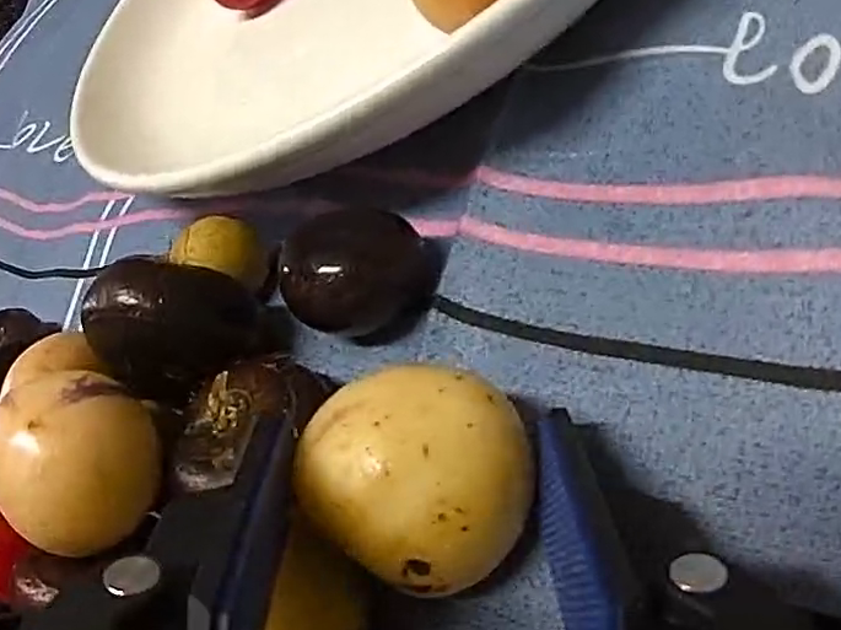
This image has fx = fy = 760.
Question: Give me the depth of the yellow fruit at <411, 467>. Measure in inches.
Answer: 4.2

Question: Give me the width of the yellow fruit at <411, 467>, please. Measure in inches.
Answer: 1.4

